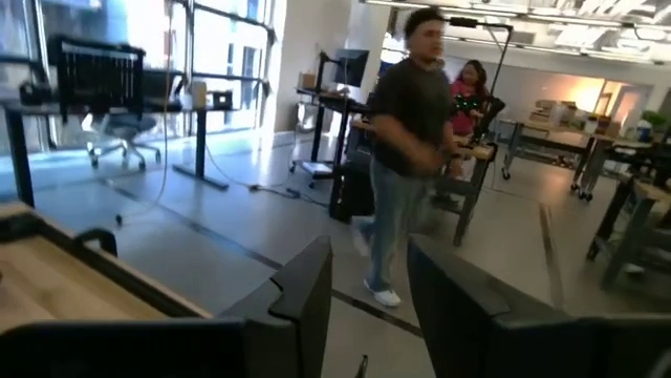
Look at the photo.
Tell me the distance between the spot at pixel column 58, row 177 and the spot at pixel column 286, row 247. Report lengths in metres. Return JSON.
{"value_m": 2.08}
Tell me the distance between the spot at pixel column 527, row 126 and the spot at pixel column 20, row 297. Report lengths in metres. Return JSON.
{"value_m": 5.79}
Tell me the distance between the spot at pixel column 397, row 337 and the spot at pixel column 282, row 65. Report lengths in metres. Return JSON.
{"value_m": 4.19}
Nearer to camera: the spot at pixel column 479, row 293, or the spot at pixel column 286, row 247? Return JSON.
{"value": "spot at pixel column 479, row 293"}
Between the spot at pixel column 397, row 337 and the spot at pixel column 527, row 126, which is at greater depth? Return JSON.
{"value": "spot at pixel column 527, row 126"}
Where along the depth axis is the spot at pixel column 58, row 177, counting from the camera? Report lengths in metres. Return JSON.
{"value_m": 2.86}
